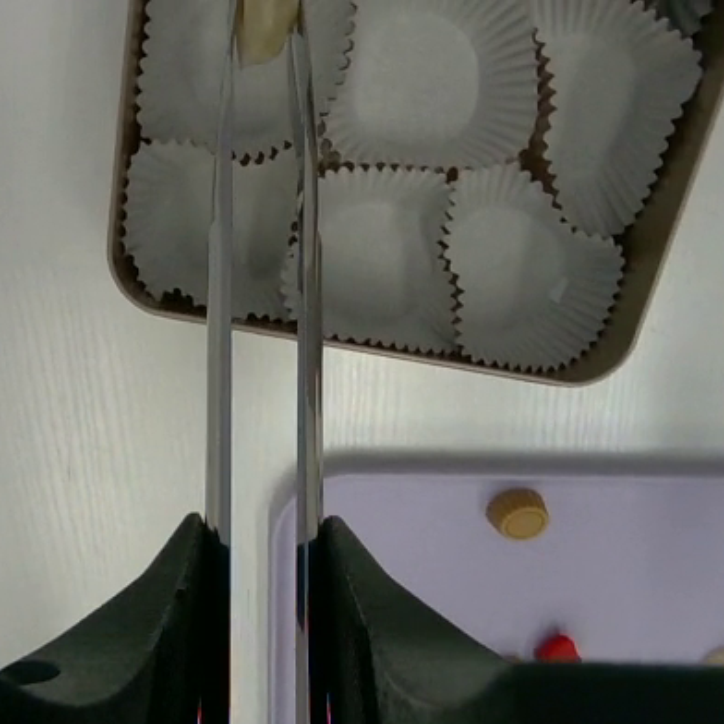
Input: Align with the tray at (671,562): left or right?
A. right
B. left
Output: A. right
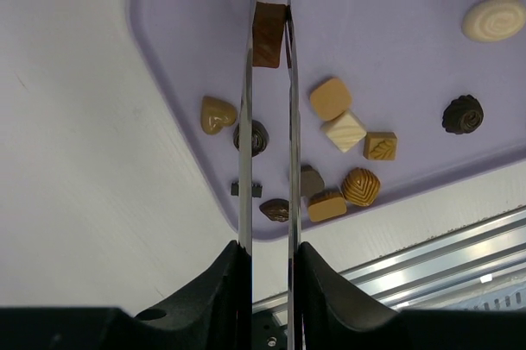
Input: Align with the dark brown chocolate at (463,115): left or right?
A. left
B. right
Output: B. right
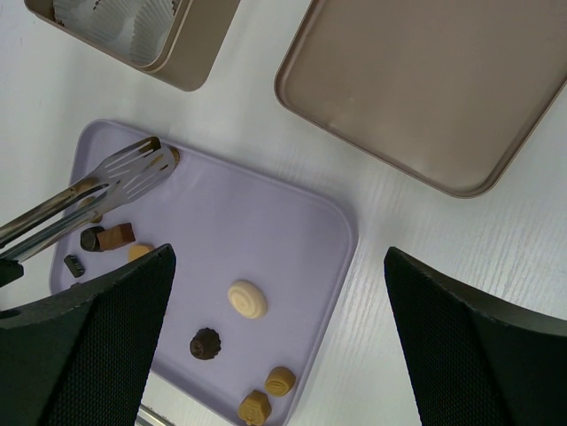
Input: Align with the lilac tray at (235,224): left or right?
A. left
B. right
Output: A. left
